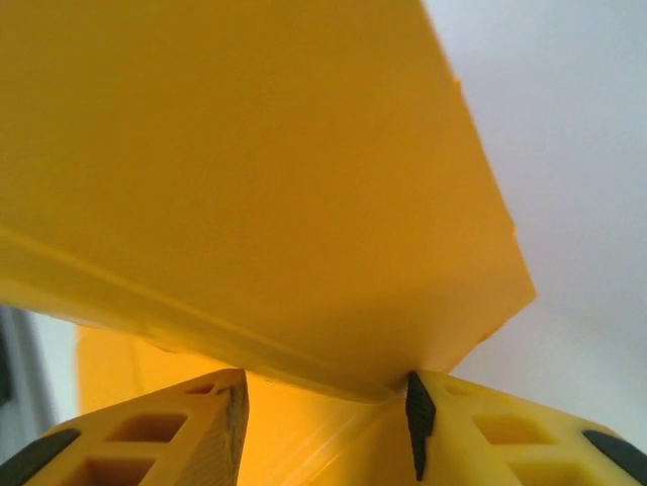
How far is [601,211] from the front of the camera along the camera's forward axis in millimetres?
194

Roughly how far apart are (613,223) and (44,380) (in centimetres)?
46.4

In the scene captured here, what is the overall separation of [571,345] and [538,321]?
0.67 inches

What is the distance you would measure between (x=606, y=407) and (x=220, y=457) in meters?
0.172

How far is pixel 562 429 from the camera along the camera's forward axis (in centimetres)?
6.4

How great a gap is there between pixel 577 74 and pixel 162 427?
264 mm

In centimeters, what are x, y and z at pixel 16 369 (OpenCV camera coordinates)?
(-31.4, 12.9, 39.7)

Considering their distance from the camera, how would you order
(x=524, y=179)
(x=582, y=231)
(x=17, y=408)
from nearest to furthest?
(x=582, y=231) < (x=524, y=179) < (x=17, y=408)

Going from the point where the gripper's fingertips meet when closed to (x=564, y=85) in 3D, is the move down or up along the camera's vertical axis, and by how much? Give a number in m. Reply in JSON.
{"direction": "up", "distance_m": 0.125}

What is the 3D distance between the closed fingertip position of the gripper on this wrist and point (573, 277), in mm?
155

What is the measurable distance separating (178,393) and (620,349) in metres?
0.187

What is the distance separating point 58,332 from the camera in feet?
1.255

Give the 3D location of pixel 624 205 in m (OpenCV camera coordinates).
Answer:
(0.145, -0.018, 0.190)

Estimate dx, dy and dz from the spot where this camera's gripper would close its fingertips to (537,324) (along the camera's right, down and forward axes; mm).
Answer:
(102, 4, 98)

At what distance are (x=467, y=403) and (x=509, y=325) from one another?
14.1 cm

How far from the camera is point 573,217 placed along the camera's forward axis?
0.199 metres

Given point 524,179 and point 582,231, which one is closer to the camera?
point 582,231

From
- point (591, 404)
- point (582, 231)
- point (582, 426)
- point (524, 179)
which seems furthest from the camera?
point (524, 179)

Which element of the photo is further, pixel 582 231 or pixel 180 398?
pixel 582 231

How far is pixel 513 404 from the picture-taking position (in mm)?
73

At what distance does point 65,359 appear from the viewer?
363 mm

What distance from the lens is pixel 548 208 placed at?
0.206 metres

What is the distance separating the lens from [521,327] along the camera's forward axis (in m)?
0.194

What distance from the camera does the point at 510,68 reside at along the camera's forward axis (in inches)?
9.60

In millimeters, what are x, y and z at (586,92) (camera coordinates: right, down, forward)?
(145, -83, 217)

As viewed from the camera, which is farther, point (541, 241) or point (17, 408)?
point (17, 408)

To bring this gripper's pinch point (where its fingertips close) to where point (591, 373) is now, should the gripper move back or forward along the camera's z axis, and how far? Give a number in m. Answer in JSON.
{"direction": "forward", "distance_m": 0.081}
